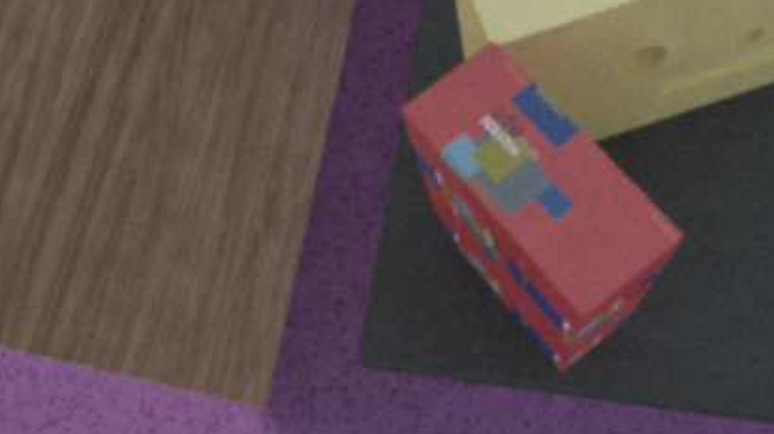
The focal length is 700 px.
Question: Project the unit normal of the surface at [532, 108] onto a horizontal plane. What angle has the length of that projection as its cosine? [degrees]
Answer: 90 deg.

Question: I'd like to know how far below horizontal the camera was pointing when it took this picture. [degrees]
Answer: 67 deg.

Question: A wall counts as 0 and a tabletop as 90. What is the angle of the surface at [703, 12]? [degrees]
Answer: 0 deg.

